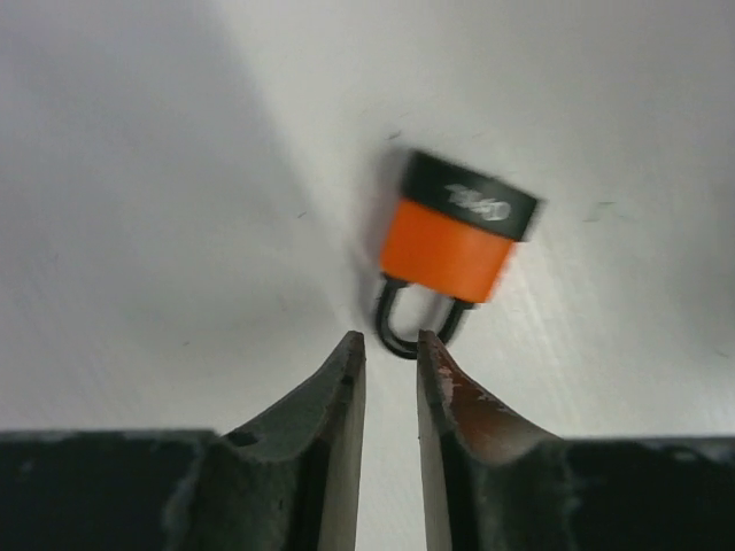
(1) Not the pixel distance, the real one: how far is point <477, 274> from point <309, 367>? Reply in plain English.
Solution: About 7.3 cm, straight-line.
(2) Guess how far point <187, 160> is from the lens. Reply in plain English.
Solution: 16.7 cm.
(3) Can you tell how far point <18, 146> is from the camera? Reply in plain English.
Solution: 16.4 cm.
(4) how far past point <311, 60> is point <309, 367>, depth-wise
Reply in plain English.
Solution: Around 2.9 cm deeper.
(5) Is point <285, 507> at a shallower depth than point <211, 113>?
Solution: Yes.
